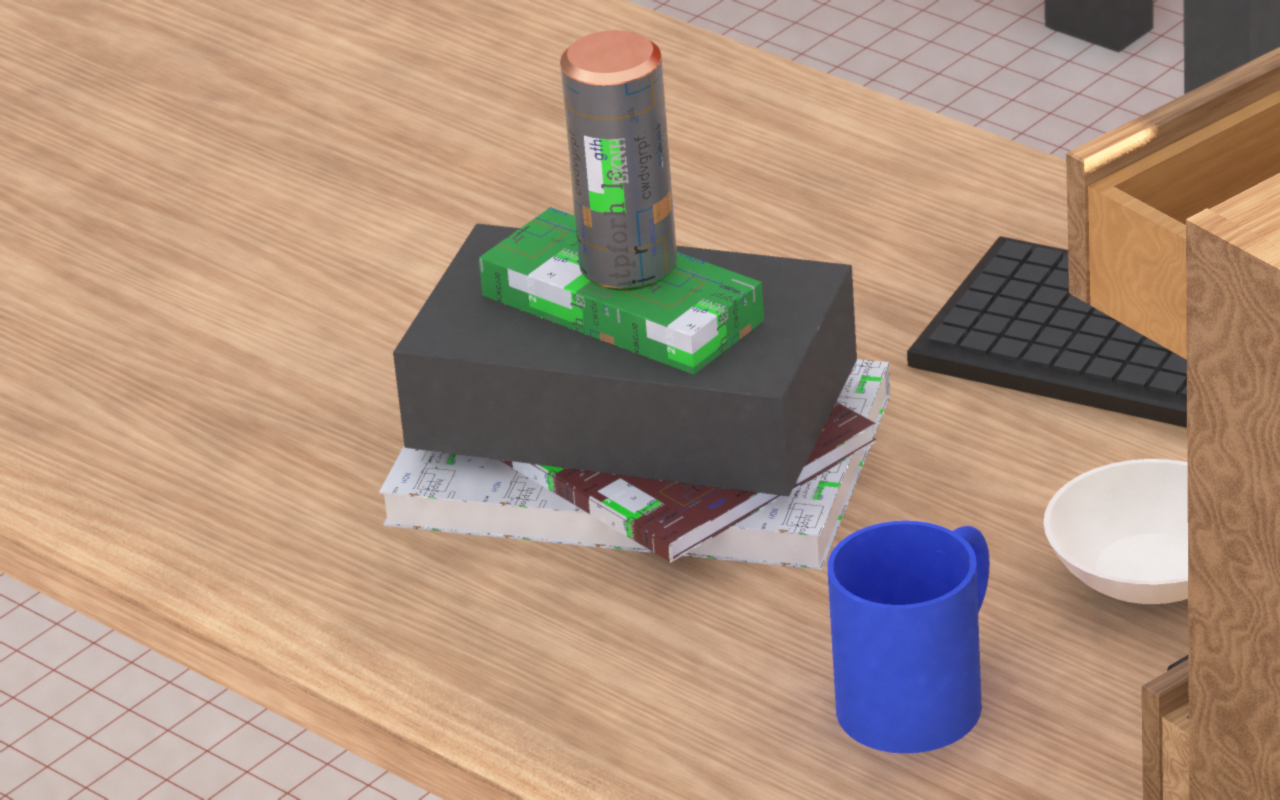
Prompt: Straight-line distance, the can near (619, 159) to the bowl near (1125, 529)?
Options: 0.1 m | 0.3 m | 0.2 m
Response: 0.3 m

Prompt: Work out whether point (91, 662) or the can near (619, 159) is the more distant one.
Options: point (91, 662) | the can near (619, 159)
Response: point (91, 662)

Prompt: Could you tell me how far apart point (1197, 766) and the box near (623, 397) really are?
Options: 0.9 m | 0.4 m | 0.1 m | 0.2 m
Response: 0.4 m

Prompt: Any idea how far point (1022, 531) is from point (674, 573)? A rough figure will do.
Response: 0.2 m

